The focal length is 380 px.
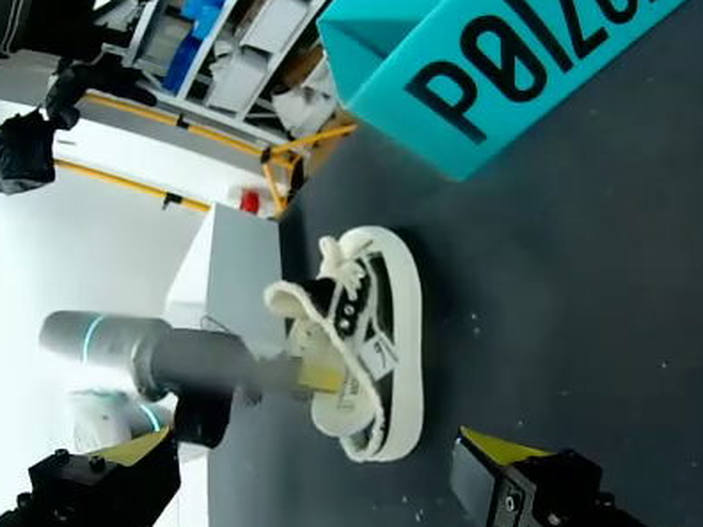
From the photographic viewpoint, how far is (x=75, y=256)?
5.085 feet

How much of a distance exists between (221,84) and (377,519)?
2329mm

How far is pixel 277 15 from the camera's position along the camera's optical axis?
172.8 centimetres

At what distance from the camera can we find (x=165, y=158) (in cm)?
211.6

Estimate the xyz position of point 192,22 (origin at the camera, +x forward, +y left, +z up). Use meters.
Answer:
(2.541, 1.283, 2.136)

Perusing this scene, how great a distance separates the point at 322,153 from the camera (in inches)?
91.67

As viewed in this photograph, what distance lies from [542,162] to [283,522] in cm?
56.2

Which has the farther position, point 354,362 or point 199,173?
point 199,173

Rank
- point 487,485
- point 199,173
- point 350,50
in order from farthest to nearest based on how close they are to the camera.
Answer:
point 199,173, point 350,50, point 487,485

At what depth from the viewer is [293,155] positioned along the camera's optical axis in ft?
8.391

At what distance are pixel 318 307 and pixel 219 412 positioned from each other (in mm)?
142

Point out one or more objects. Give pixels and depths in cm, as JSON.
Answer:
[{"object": "shoe", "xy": [361, 350], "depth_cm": 33.6}, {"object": "teal shoebox", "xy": [531, 18], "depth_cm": 23.2}]

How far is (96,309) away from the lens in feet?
4.949

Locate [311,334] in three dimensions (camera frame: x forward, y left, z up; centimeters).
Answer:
(36.3, 3.9, -7.0)

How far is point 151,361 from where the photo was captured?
0.331 metres

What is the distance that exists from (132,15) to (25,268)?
1572mm

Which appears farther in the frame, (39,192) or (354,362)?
(39,192)

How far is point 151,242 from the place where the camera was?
1861mm
